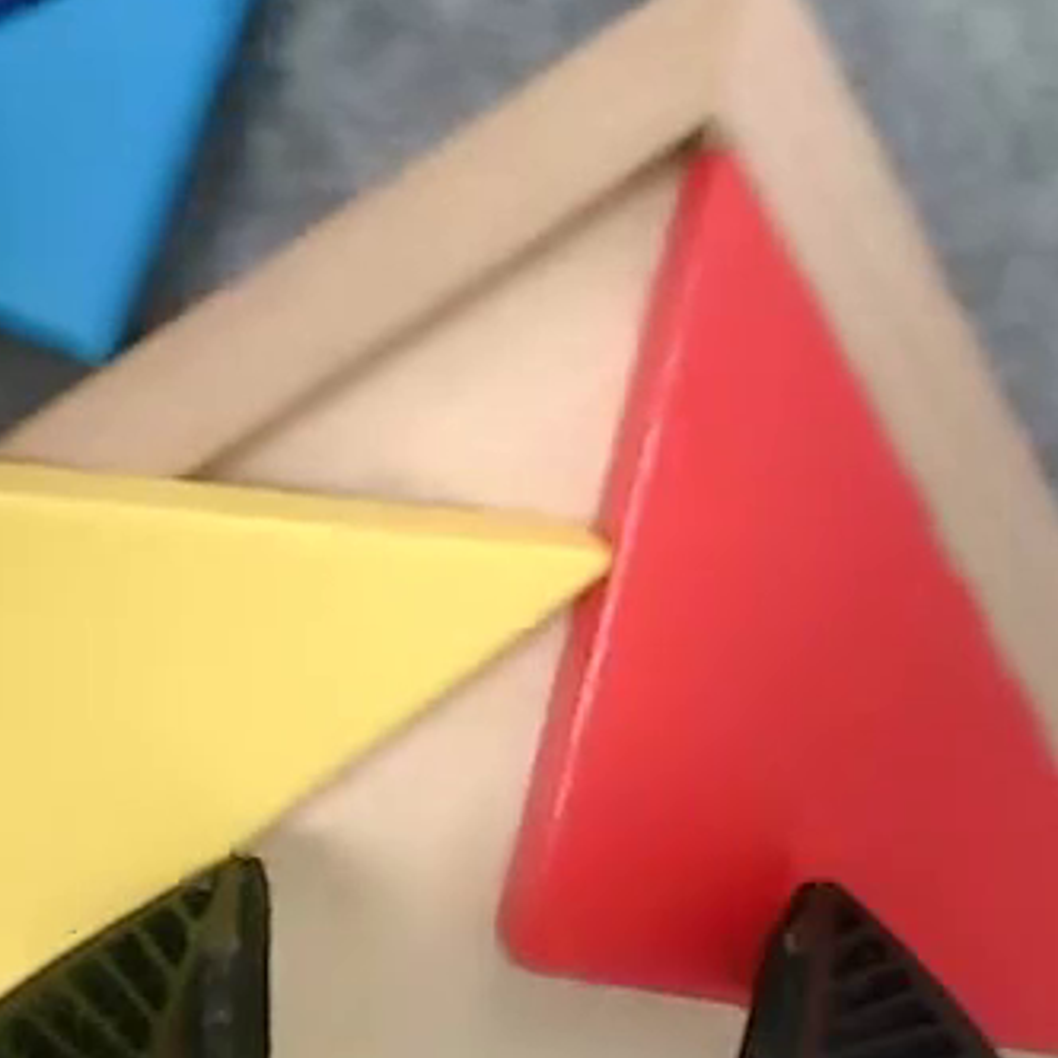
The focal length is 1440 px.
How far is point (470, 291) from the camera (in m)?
0.117
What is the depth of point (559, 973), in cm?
12.7
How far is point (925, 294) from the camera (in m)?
0.121
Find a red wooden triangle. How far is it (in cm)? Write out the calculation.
Pixel: (788, 709)
Endpoints: (518, 846), (972, 606)
Apparent size = √((972 − 518)² + (846 − 606)²) = 514 px
Actual size ≈ 4.4 cm
Distance from the camera = focal length × actual size ÷ apparent size = 1440 × 4.4 ÷ 514 = 12.3 cm
